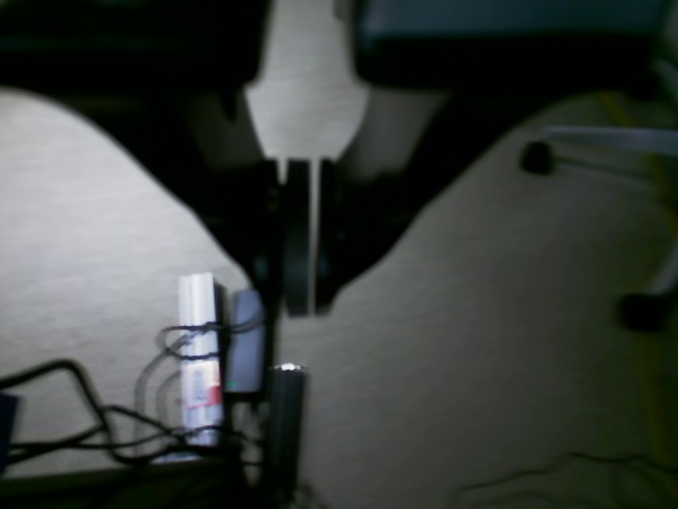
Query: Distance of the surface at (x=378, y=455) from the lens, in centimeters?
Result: Approximately 68.2 centimeters.
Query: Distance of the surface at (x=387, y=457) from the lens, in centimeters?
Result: Approximately 68.3 centimeters.
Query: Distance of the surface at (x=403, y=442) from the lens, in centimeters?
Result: Approximately 69.7 centimeters.
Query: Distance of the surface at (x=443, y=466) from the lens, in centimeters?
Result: Approximately 69.0 centimeters.
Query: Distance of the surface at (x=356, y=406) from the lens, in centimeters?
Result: Approximately 70.4 centimeters.
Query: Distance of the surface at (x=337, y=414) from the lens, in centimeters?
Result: Approximately 69.4 centimeters.
